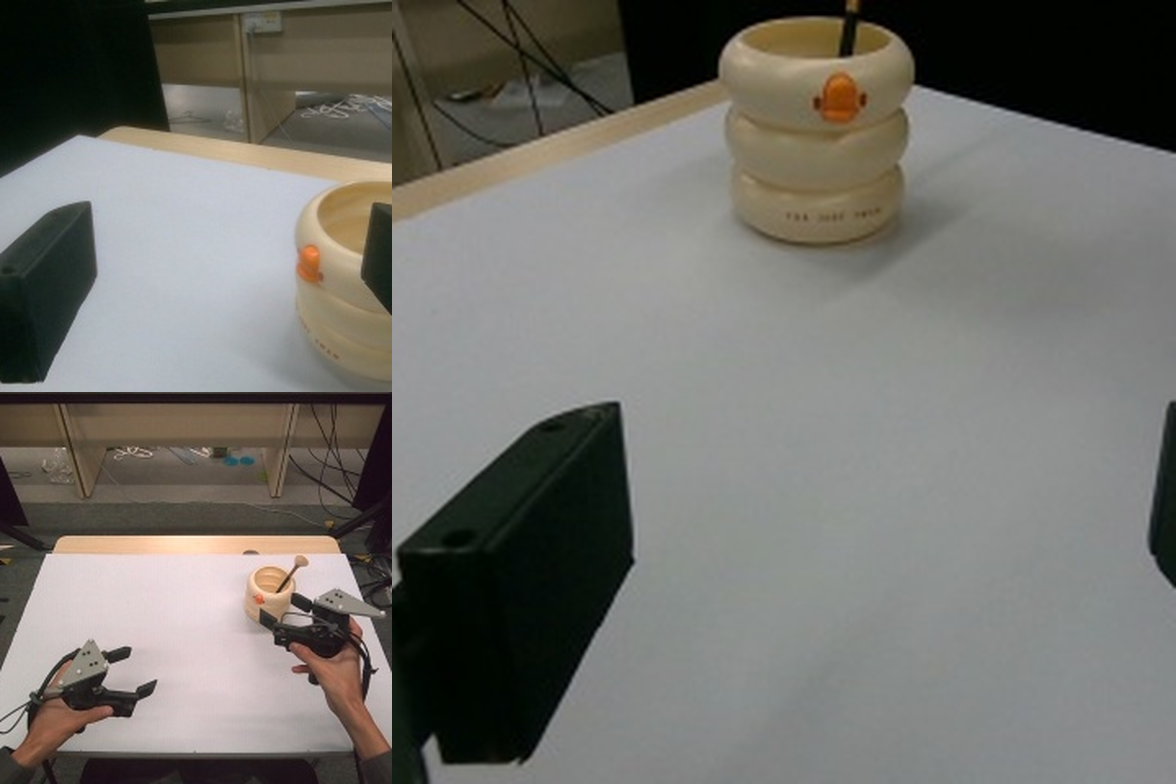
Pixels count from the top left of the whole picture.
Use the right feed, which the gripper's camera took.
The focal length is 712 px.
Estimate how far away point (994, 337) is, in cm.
34.1
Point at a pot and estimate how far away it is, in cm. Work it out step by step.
Position in the image: (818, 132)
Edge pixels: (725, 135), (907, 116)
Span in the image = sqrt((907 - 725)^2 + (135 - 116)^2) = 183 px
Actual span: about 9.8 cm
Depth = focal length * actual span / span in the image = 712 * 9.8 / 183 = 38.1 cm
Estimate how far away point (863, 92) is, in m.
0.345
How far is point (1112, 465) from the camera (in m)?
0.280
